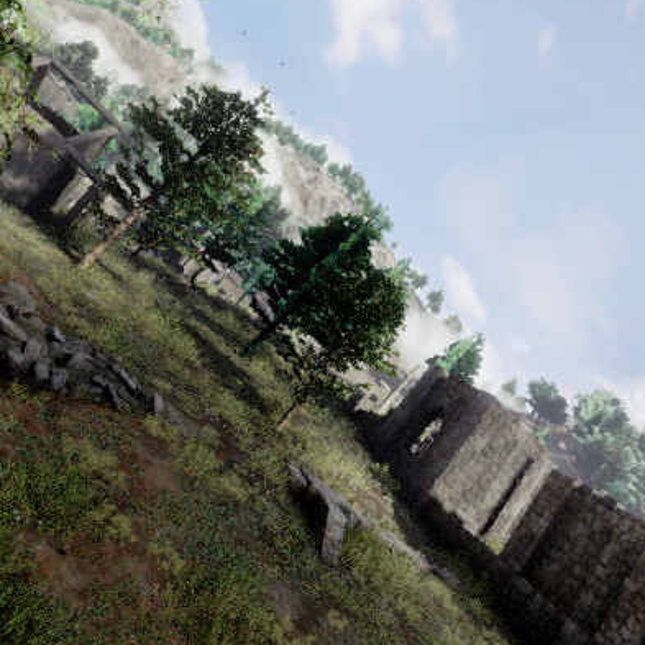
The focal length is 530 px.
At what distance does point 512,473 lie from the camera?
2844 centimetres

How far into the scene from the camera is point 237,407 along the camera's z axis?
61.7ft

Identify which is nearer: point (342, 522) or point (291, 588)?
point (291, 588)

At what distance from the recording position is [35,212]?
1100 inches

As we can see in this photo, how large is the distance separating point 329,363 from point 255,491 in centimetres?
753

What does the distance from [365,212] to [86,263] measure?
48.7 ft

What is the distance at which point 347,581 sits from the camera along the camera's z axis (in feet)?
48.3

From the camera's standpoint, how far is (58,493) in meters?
9.61

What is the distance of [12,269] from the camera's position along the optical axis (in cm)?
1698

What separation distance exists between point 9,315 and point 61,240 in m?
13.6

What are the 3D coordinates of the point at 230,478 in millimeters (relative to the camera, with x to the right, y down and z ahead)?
(-2282, 4034, 14672)

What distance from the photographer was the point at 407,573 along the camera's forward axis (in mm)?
16691

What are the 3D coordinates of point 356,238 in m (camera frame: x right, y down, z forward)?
(2.11, -4.84, 29.74)

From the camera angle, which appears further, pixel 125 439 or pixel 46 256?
pixel 46 256

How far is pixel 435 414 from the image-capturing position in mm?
29523

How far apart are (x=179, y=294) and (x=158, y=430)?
23.6 meters

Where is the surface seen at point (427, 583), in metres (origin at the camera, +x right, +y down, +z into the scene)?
(3.56, 8.47, 17.61)

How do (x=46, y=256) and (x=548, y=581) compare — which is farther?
(x=46, y=256)

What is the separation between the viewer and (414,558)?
19.0m

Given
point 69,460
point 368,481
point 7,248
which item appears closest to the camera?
point 69,460

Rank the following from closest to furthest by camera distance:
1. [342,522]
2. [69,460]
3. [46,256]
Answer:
[69,460], [342,522], [46,256]

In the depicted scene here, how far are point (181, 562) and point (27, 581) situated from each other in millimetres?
3446

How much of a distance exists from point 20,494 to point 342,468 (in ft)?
47.4
